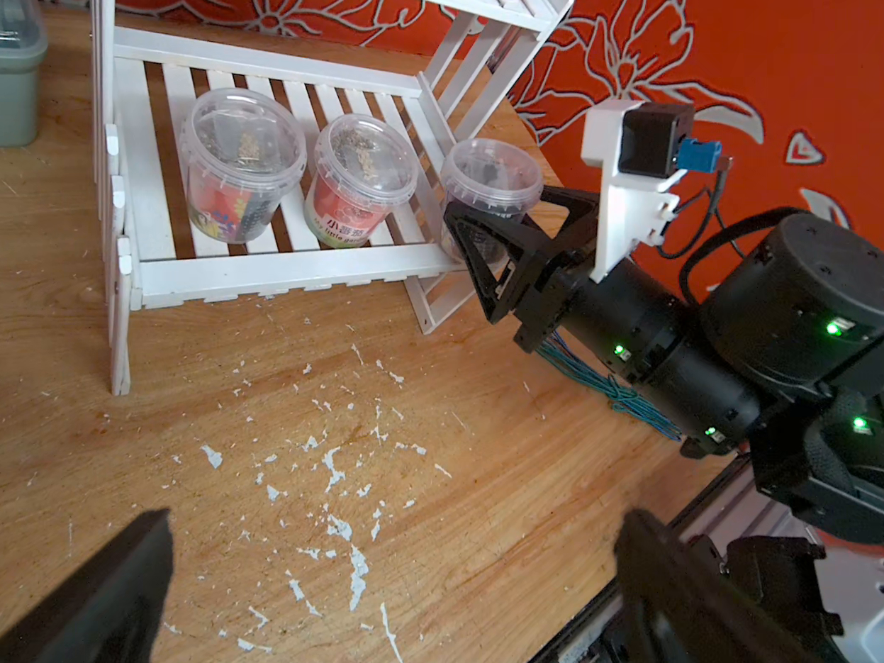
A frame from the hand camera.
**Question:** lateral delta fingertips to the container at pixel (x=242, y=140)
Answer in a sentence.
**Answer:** Seen from the wrist camera, the container at pixel (x=242, y=140) is offset from the fingertips by 3.3 inches left.

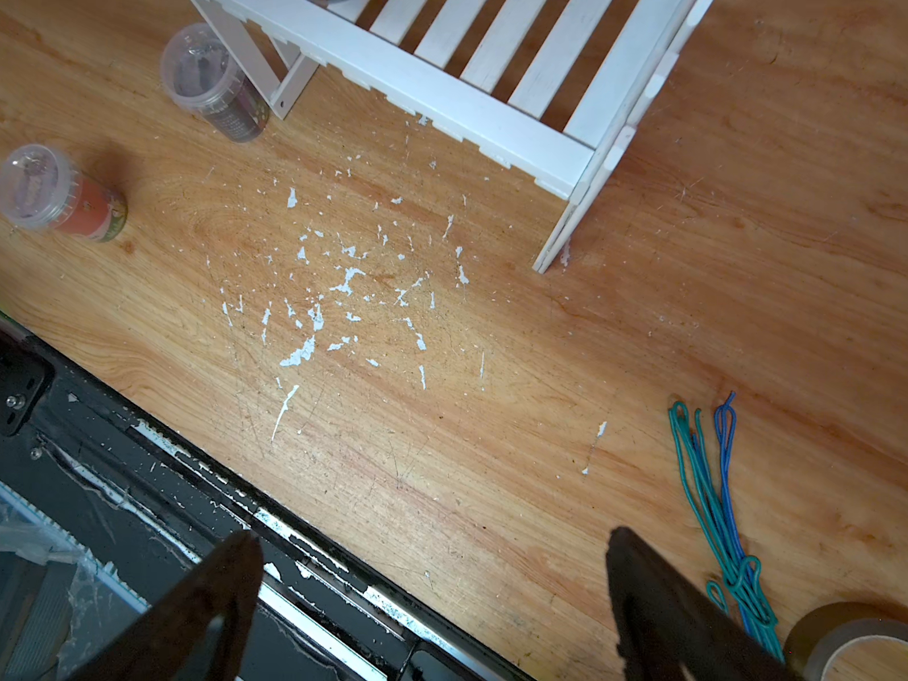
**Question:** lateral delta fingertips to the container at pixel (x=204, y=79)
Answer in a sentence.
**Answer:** Seen from the wrist camera, the container at pixel (x=204, y=79) is offset from the fingertips by 7.6 inches left.

